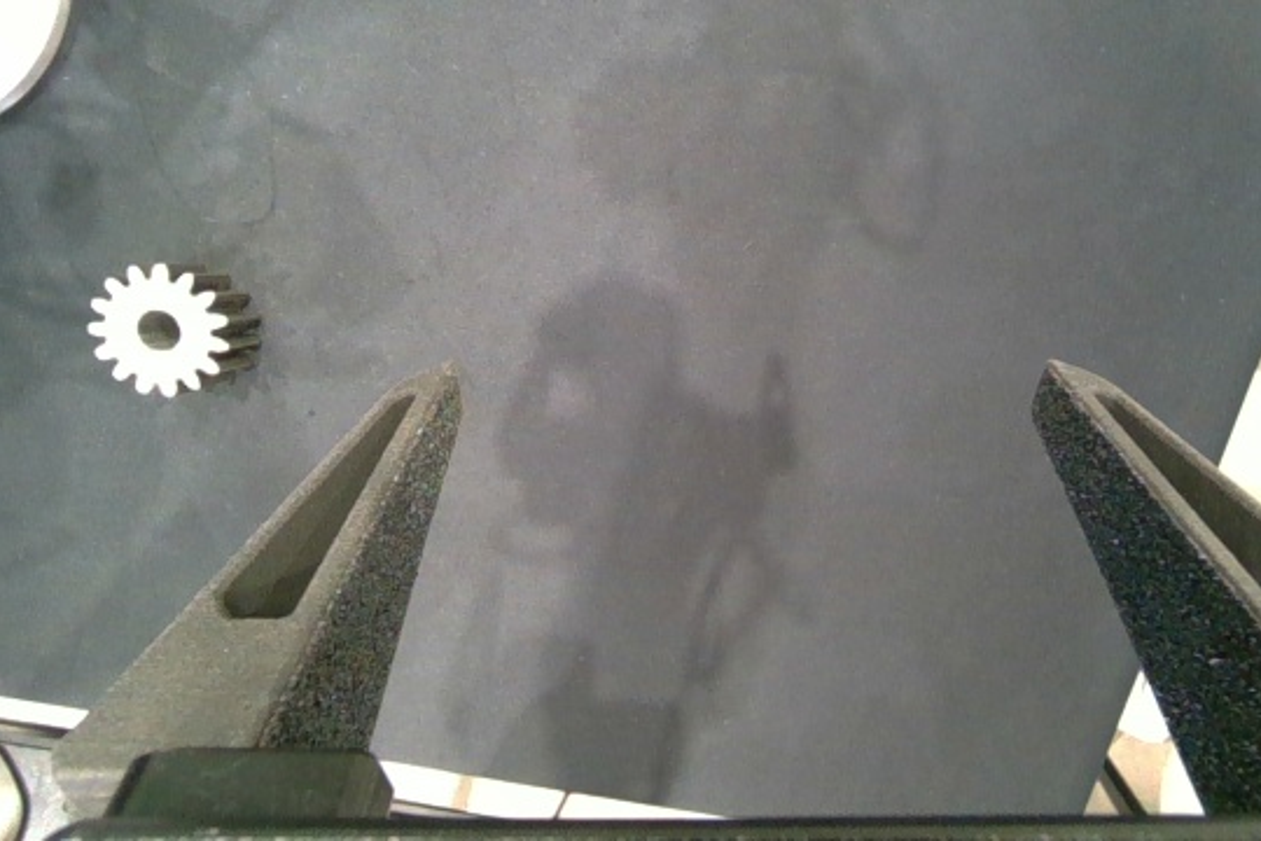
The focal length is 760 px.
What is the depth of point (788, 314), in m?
0.34
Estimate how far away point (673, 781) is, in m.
0.38
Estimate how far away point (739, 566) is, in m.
0.36
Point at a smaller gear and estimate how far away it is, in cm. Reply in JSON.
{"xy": [178, 330], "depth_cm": 30.0}
